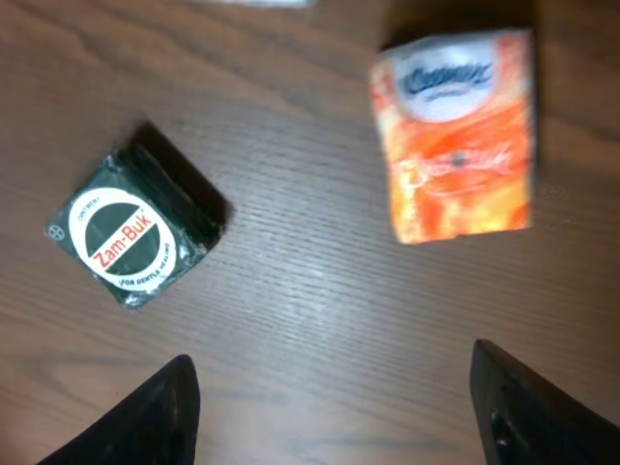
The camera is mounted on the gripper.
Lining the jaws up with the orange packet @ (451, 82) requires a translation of 4.4cm to the right and 5.8cm up.
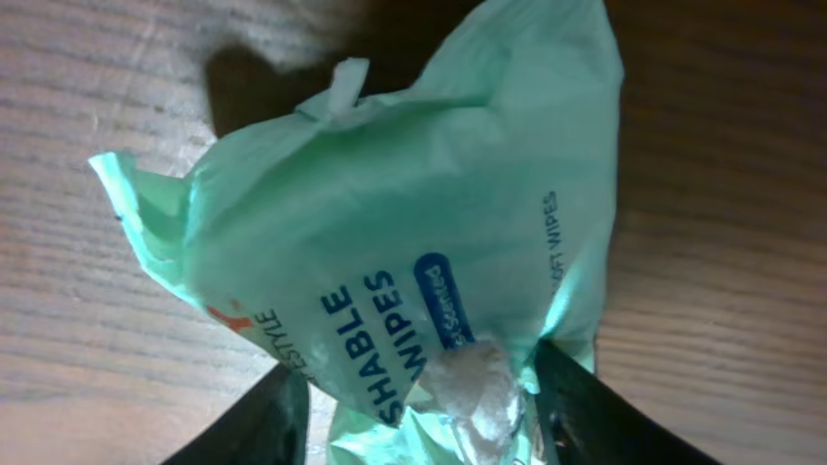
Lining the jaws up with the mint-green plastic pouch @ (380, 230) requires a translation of 0.4cm to the left and 4.3cm up.
